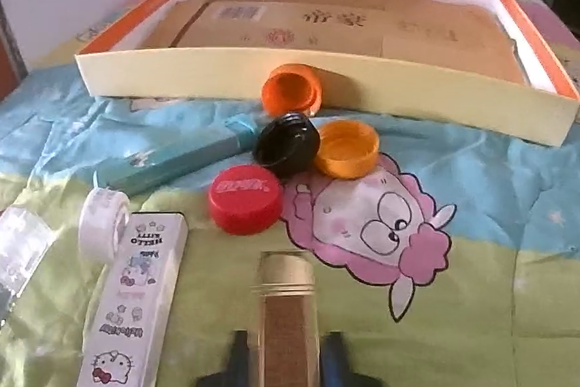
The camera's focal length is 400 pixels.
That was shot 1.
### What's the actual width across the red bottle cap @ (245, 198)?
Approx. 3.0 cm.

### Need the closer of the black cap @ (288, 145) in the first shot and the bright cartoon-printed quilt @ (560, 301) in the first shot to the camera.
The bright cartoon-printed quilt.

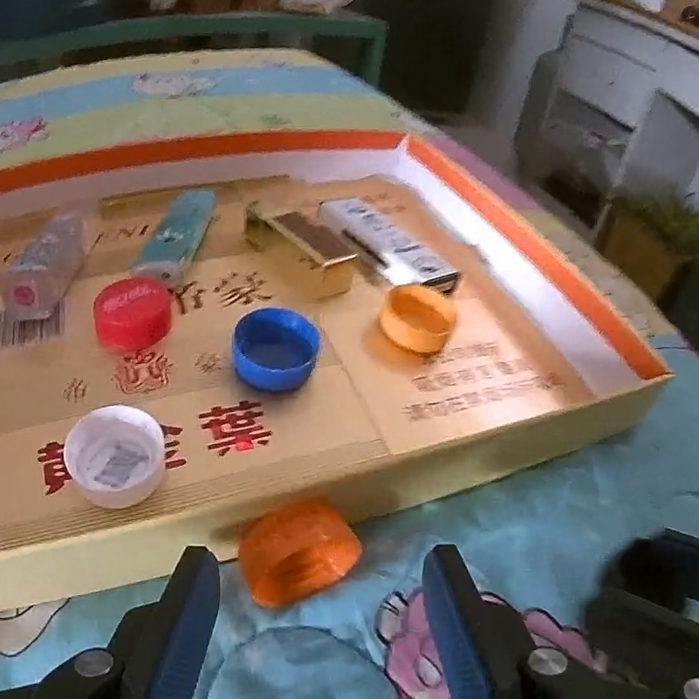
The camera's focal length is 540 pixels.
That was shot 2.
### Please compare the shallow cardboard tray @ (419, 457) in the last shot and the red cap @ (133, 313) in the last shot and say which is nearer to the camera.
The shallow cardboard tray.

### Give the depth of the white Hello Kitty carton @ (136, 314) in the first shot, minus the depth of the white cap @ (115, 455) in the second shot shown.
-2.7 cm.

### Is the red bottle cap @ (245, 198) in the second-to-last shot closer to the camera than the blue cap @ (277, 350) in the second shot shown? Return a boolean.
True

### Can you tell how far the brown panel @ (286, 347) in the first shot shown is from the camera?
Approx. 11.2 cm.

